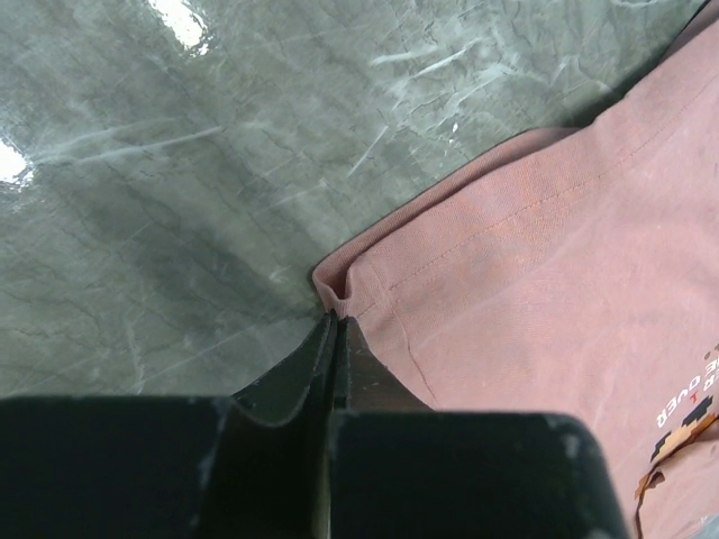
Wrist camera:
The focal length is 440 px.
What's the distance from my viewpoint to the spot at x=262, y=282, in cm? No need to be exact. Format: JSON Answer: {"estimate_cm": 14}
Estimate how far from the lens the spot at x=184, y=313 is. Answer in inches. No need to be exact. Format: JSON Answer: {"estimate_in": 5}
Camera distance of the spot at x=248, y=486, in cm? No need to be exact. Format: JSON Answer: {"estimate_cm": 5}
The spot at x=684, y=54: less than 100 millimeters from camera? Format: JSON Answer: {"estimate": false}
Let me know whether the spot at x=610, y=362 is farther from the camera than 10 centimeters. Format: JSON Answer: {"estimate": true}
